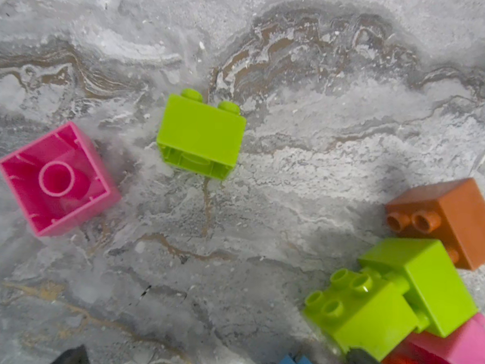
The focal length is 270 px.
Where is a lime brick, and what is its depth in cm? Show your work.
Location: (201, 131)
Edges: (162, 121), (240, 145)
Apparent size = sqrt((240 - 162)**2 + (145 - 121)**2) = 82 px
Actual size ~ 3.1 cm
Depth = focal length * actual size / apparent size = 270 * 3.1 / 82 = 10.2 cm
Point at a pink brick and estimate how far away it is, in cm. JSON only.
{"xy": [57, 177], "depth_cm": 11.2}
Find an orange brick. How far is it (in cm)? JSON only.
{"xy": [441, 211], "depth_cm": 11.3}
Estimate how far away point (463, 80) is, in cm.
15.6
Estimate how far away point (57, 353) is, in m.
0.124
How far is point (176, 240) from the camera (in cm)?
13.3
